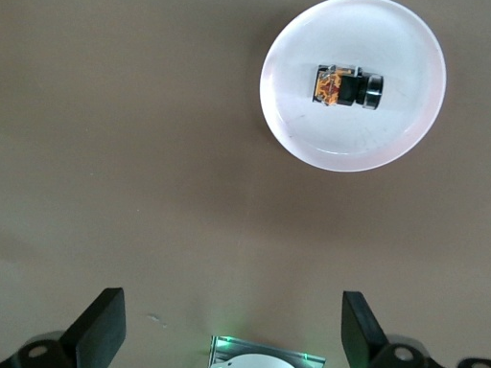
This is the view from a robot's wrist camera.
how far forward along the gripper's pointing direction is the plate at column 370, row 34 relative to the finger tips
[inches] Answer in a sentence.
The remaining forward travel before the fingers are even with the plate at column 370, row 34 is 8.5 inches.
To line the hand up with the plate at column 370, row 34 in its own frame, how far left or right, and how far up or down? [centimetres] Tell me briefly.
Move 11.9 centimetres right and 16.4 centimetres up.
